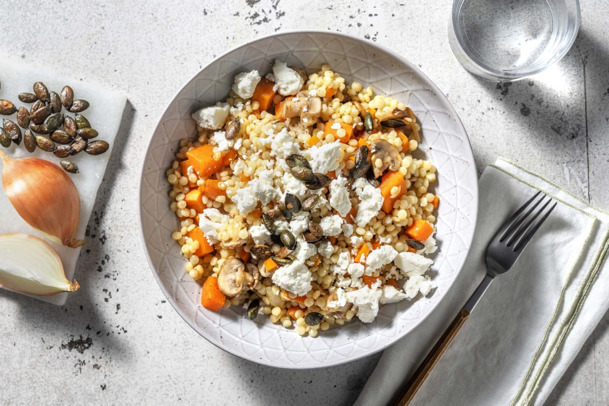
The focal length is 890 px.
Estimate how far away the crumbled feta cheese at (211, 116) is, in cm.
56.2
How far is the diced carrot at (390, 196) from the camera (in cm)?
55.8
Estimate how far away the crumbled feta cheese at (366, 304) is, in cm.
55.1
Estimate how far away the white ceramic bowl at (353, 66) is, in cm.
56.6
